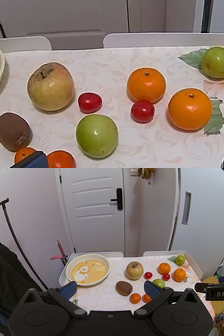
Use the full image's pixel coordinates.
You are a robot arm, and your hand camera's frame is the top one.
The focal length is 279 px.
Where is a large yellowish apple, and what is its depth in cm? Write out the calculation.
Position in the image: (51, 86)
Edge pixels: (40, 66), (62, 109)
Span in pixels = √((62 - 40)² + (109 - 66)²) = 48 px
Actual span ≈ 7.2 cm
Distance = focal length · actual span / span in pixels = 279 · 7.2 / 48 = 41.9 cm
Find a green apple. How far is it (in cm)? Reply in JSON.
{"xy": [96, 136], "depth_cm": 33.7}
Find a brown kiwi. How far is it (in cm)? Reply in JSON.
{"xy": [12, 131], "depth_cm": 35.9}
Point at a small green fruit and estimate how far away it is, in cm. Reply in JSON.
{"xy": [217, 61], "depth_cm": 43.3}
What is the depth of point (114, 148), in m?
0.353
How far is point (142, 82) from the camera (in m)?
0.407
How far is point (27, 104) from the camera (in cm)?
43.8
